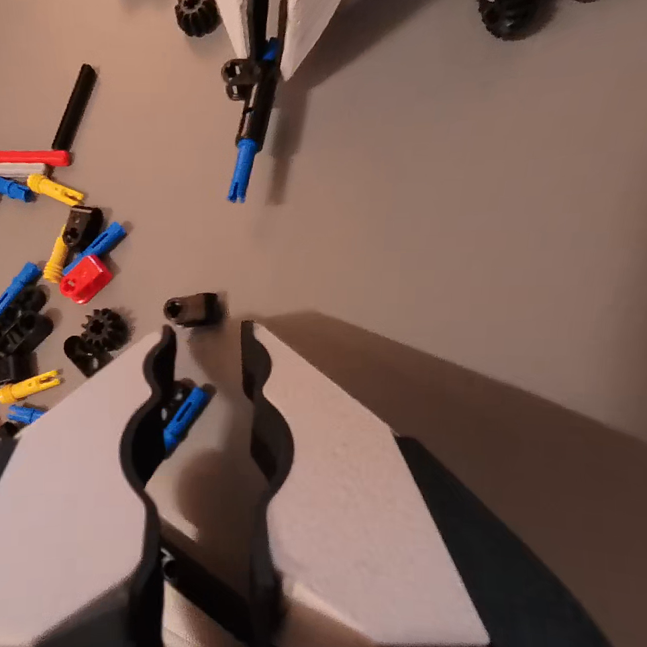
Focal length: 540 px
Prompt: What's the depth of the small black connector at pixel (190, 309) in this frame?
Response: 153 mm

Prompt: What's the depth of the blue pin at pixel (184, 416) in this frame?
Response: 146 mm

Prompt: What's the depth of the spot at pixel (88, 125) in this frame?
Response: 181 mm

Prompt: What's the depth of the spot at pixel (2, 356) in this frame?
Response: 156 mm

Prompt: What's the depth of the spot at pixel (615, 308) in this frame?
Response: 149 mm

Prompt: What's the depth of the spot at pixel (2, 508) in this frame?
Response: 69 mm

